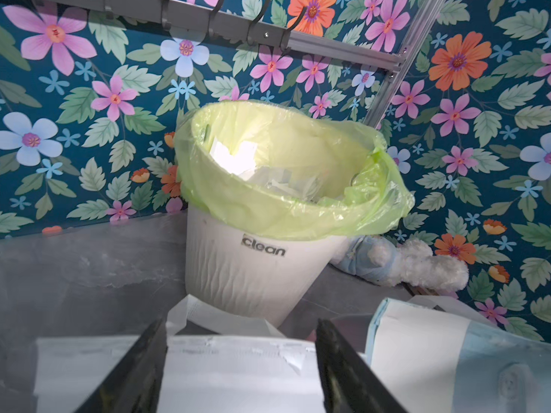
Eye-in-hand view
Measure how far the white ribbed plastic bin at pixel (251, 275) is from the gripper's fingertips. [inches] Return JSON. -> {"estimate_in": 8.9}
